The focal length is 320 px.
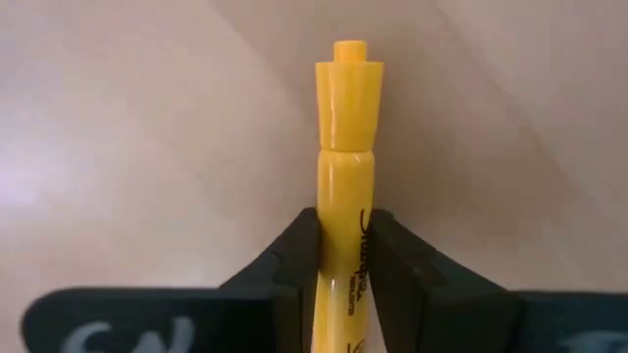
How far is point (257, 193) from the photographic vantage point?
110 mm

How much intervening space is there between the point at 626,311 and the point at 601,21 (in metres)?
0.08

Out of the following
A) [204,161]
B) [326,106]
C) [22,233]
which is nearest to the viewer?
[326,106]

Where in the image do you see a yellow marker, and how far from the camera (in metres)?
[349,117], 0.082 metres

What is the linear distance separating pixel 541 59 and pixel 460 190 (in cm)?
4.2

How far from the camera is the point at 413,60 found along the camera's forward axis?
0.09m

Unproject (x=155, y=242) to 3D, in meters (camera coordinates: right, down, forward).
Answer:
(-0.062, 0.027, 0.124)

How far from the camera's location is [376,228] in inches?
3.49

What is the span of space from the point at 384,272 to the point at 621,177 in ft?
0.24

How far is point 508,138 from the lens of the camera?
0.301ft

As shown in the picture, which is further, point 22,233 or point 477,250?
point 22,233

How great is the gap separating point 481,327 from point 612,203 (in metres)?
0.08

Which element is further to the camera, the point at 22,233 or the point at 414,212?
the point at 22,233

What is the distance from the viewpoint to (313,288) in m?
0.08

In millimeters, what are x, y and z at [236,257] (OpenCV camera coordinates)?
(-29, 31, 119)

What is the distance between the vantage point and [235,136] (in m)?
0.11

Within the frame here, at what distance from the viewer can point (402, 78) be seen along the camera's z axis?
92 millimetres

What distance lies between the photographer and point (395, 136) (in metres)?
0.10
